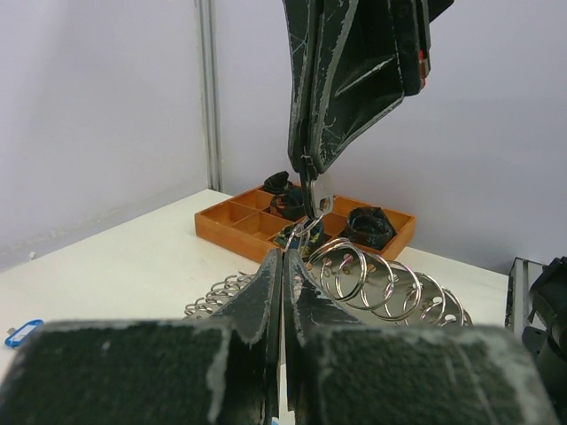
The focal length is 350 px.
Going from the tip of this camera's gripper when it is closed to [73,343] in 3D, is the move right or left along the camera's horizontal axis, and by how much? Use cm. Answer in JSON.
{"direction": "left", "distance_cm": 1.8}

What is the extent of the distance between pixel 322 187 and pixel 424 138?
1.838ft

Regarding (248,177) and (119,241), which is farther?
(248,177)

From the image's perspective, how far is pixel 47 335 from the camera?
0.109 feet

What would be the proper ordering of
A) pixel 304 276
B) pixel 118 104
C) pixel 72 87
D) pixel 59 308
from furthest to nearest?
pixel 118 104
pixel 72 87
pixel 59 308
pixel 304 276

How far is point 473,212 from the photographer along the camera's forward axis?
65.1 centimetres

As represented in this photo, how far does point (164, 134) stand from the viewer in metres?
0.798

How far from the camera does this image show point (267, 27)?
741mm

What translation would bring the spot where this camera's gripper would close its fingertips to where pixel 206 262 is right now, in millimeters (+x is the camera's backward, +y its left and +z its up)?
(-454, 141, -69)

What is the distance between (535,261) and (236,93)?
0.727 meters

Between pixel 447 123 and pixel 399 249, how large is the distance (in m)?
0.245

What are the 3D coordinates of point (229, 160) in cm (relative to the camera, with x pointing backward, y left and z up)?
(-92.9, 16.1, 13.7)

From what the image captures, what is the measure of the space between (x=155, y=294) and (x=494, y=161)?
1.998ft

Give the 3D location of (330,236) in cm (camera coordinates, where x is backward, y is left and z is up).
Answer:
(-60.6, -7.3, -4.4)

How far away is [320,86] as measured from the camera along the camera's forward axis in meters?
0.155

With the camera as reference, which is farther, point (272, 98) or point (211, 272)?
point (272, 98)

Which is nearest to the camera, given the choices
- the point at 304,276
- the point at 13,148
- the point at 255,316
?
the point at 255,316

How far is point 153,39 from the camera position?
0.718m

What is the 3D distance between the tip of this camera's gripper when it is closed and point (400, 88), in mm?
116

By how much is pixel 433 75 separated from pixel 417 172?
0.585ft

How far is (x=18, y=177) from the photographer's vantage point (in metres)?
0.568

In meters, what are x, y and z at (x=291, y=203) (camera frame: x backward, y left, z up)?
(-0.694, -0.006, 0.017)

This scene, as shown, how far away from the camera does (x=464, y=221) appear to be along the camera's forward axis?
666 millimetres

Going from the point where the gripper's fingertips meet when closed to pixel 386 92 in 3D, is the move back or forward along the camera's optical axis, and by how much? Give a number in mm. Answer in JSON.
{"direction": "forward", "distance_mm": 44}

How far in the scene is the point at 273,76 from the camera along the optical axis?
77.5cm

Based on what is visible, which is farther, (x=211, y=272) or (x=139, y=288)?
(x=211, y=272)

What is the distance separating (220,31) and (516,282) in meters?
0.800
